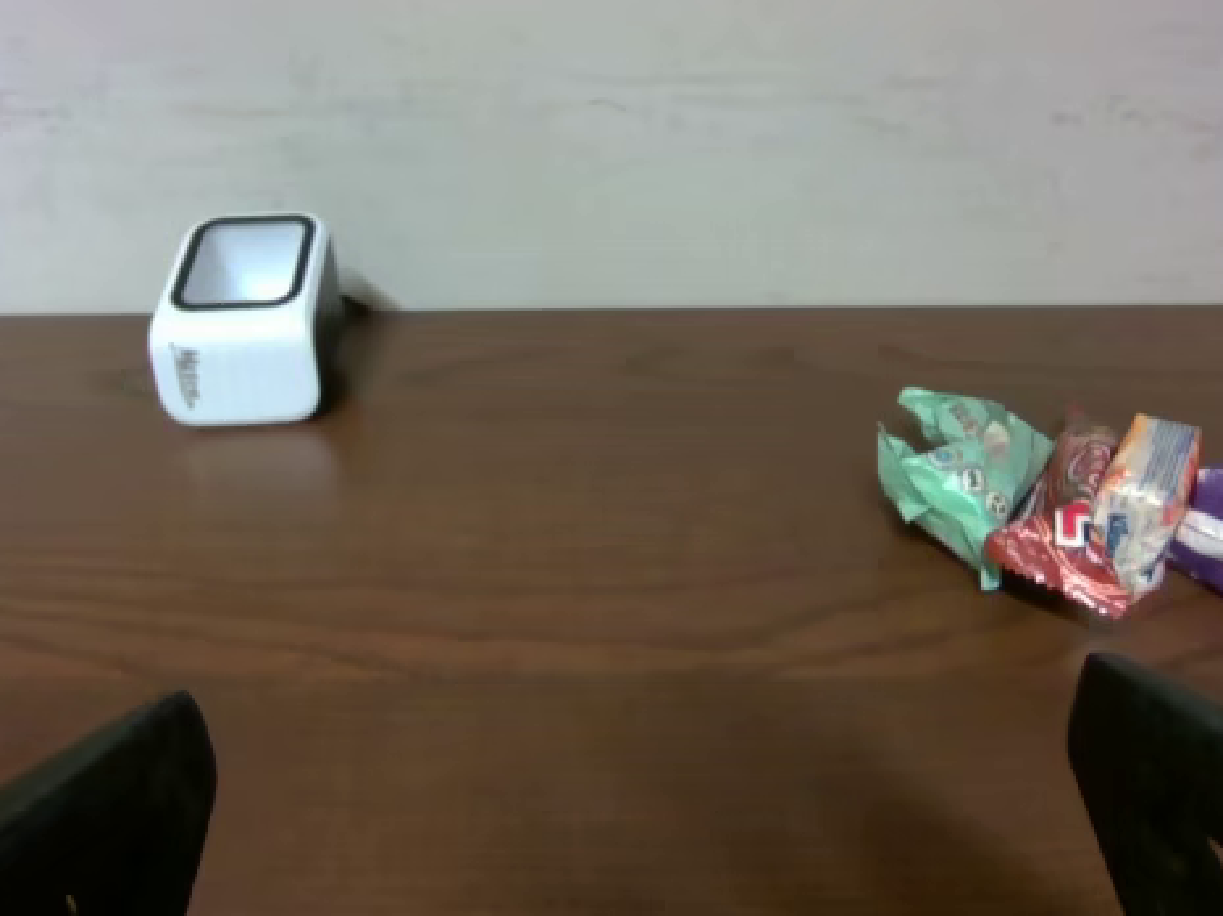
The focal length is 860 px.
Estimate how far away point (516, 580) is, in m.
0.366
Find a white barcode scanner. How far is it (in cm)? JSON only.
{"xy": [248, 319], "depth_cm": 44.9}
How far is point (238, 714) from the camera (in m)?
0.305
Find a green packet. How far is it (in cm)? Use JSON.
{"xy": [956, 485], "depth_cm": 35.6}
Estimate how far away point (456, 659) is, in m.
0.327
